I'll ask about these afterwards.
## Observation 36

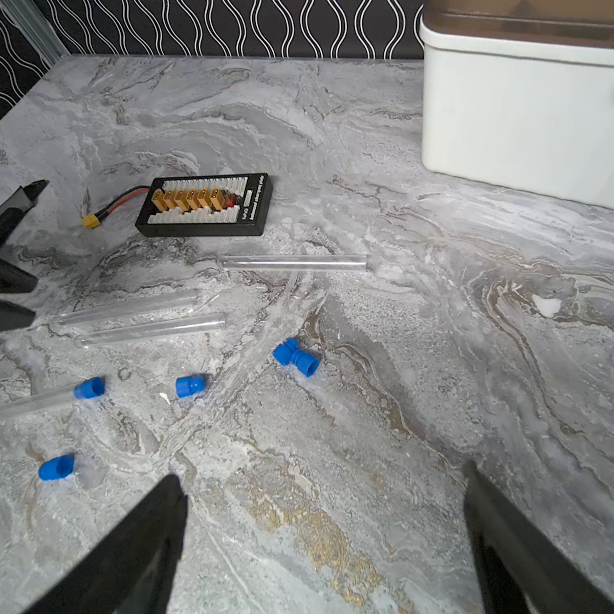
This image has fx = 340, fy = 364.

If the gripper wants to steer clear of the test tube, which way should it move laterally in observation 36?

right

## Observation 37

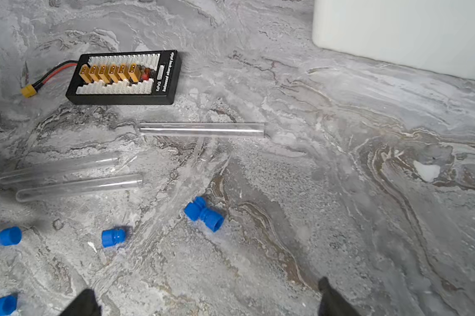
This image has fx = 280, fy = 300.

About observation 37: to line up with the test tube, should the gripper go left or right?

left

